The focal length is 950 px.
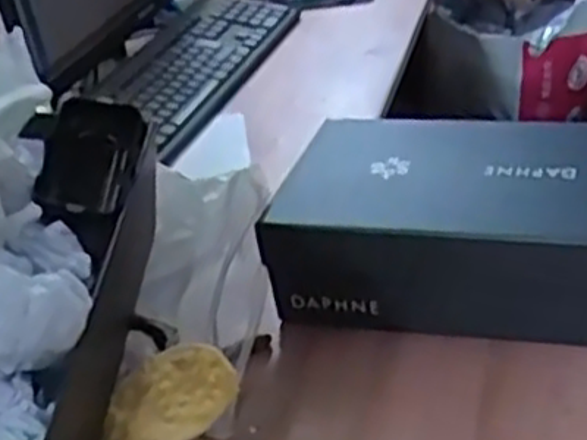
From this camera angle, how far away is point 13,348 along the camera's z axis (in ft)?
1.45

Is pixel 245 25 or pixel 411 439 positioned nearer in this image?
pixel 411 439

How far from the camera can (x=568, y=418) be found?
2.088 feet

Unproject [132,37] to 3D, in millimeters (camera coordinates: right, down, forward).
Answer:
(-215, -246, 1296)

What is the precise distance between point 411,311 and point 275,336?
0.382 ft

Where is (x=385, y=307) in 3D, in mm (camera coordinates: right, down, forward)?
(70, 67, 725)

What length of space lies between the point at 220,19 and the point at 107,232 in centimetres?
76.7

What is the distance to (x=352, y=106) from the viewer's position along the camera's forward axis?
120.7 cm

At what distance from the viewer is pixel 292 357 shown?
0.74 meters

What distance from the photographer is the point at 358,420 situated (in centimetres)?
65.8

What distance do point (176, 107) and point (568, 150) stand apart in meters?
0.50

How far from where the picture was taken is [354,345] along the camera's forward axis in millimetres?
740

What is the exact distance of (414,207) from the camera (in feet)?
2.53

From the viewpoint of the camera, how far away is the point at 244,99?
1120 mm

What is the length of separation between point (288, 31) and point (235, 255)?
1.955 feet

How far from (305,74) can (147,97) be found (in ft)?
0.72

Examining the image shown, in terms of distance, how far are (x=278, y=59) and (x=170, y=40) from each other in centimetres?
13.6

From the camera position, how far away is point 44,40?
1.05 metres

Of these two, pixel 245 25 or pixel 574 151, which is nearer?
pixel 574 151

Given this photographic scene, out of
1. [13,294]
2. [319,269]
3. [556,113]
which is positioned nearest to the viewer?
[13,294]

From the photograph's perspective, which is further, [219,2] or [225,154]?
[219,2]

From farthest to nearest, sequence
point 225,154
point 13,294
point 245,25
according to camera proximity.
point 245,25 → point 225,154 → point 13,294

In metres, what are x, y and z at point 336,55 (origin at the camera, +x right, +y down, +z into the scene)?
(0.057, -0.218, 1.258)
